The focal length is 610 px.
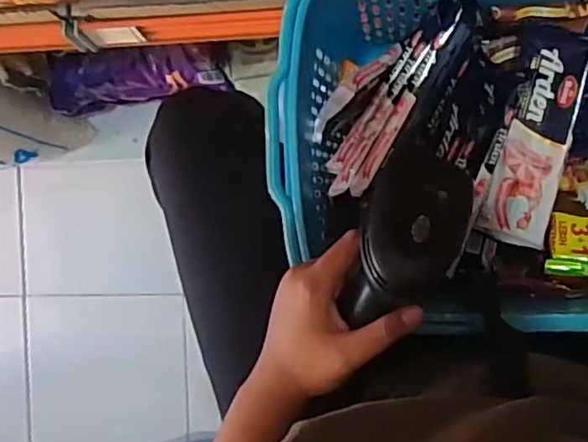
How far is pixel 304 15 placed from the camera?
17.28 inches

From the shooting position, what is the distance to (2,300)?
1485 millimetres

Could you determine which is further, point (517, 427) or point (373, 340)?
point (373, 340)

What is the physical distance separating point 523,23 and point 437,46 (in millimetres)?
97

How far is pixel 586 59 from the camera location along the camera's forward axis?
0.447m

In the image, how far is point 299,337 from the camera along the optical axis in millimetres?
391

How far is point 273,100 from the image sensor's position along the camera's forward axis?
45.3cm

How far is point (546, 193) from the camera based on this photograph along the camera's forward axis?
0.473 metres

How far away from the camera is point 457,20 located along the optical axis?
44.3 cm

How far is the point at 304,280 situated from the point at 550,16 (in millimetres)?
307

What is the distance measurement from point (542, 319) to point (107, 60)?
69.7cm

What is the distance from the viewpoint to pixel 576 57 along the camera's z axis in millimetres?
449

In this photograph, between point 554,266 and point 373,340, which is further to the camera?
point 554,266

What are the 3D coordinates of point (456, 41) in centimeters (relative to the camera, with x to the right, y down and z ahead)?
(12.5, -13.8, 45.2)

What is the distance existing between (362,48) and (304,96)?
15.3cm

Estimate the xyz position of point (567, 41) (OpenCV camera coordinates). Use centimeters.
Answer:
(21.6, -14.2, 45.4)

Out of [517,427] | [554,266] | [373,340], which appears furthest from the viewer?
[554,266]

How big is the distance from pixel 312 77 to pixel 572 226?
239mm

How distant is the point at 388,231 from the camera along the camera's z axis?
0.347 meters

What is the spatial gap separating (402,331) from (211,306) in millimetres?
266

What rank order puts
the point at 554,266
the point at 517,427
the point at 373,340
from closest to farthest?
the point at 517,427
the point at 373,340
the point at 554,266

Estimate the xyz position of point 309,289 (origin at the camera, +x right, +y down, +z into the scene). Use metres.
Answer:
(0.011, 0.042, 0.386)
